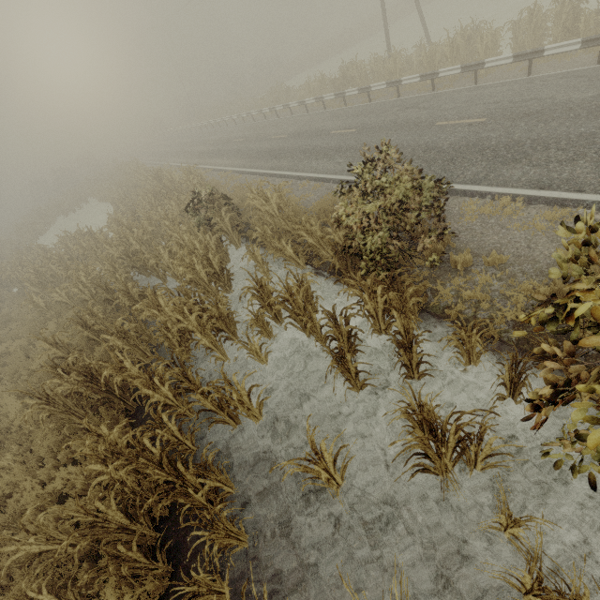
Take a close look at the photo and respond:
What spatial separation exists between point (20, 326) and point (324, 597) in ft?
54.9

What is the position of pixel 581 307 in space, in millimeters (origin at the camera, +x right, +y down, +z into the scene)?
(2029, 57, 2160)

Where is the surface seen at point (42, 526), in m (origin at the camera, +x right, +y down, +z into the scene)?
(-4.07, 3.58, 4.75)

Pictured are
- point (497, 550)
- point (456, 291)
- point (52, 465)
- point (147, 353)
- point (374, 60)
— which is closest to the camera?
point (497, 550)

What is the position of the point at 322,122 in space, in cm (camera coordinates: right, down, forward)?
(128, -1034, 1745)

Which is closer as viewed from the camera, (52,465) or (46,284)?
(52,465)

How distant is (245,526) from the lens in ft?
15.5

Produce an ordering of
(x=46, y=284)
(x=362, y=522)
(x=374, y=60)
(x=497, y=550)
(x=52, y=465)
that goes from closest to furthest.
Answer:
(x=497, y=550) < (x=362, y=522) < (x=52, y=465) < (x=46, y=284) < (x=374, y=60)

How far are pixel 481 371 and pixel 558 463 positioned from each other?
2065 mm

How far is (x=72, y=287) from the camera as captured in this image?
1196 cm

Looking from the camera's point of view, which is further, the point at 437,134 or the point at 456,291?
the point at 437,134

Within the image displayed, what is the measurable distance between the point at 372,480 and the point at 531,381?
291cm

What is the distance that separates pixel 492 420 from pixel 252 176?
15.4 metres

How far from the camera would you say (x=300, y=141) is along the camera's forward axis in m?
16.4

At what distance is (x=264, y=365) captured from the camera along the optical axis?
22.6 ft

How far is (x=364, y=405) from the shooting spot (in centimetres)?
544

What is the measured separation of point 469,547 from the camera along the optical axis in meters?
3.68

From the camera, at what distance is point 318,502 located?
461 centimetres

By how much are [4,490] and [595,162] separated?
1518 centimetres

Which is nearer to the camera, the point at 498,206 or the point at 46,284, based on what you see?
the point at 498,206
